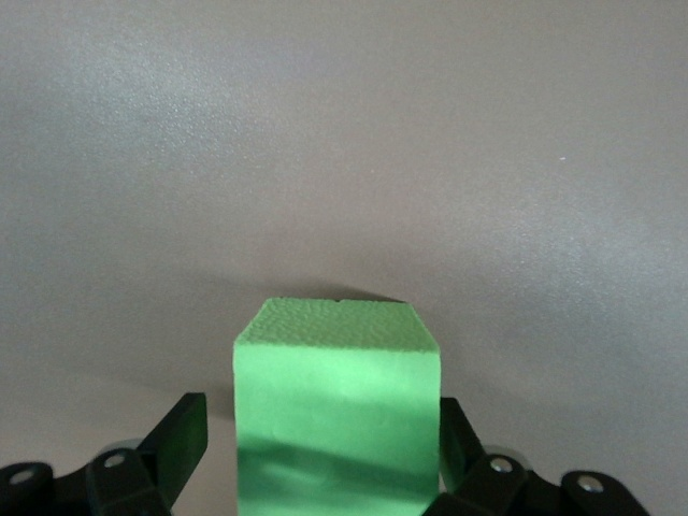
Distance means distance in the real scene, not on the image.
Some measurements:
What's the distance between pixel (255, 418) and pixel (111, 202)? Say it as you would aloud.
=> eleven centimetres
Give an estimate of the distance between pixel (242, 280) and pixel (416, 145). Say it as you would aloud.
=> nine centimetres
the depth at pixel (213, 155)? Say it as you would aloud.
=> seventeen centimetres
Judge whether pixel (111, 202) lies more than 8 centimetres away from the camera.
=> yes
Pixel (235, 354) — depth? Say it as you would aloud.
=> twelve centimetres
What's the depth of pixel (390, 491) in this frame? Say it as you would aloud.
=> twelve centimetres
